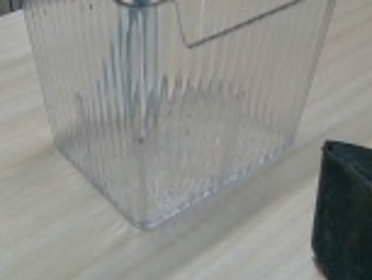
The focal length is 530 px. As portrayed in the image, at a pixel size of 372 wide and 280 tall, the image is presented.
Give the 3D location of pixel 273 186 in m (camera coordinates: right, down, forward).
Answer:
(0.039, 0.021, 0.251)

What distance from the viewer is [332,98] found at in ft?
1.015

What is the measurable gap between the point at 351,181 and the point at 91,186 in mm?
171

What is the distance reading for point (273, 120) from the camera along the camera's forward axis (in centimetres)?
24.3

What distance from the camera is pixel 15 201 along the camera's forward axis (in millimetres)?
236

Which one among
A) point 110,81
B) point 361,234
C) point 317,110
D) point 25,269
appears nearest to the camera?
point 361,234

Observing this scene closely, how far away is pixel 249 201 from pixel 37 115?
126mm

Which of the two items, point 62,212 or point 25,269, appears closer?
point 25,269

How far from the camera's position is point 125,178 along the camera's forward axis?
214mm

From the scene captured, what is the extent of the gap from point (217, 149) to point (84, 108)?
59 millimetres

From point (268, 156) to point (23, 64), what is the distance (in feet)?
0.554

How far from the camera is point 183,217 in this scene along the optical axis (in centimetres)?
23.3

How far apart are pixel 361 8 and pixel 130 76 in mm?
276

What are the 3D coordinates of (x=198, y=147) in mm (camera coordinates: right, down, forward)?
(4, 3, 215)

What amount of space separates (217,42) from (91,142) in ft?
0.243

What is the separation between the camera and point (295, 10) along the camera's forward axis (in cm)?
20.8

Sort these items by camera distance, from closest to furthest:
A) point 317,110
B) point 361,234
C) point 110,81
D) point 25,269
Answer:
point 361,234 < point 110,81 < point 25,269 < point 317,110

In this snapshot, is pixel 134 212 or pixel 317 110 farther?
pixel 317 110

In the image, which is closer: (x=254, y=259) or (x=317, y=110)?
(x=254, y=259)

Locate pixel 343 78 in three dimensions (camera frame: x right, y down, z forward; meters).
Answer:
(0.091, -0.036, 0.324)

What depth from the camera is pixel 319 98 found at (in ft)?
1.013

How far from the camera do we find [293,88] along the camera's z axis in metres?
0.238

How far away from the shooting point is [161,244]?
222mm
